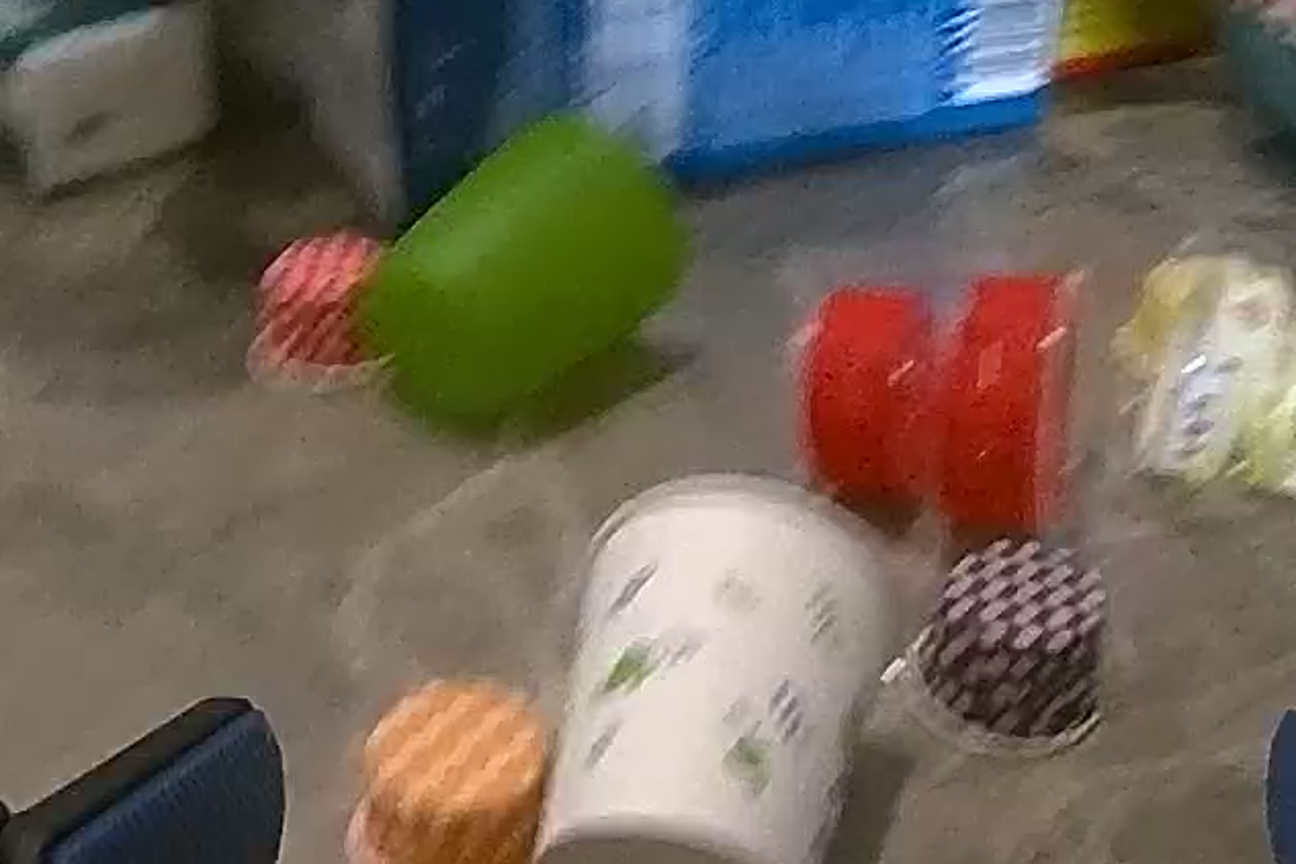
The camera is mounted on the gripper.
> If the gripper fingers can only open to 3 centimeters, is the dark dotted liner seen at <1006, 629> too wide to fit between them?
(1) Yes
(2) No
1
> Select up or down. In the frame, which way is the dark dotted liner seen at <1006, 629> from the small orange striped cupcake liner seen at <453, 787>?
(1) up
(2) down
1
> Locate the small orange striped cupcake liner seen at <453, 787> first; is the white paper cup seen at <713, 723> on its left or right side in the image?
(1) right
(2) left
1
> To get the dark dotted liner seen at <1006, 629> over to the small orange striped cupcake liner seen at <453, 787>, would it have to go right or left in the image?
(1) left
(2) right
1
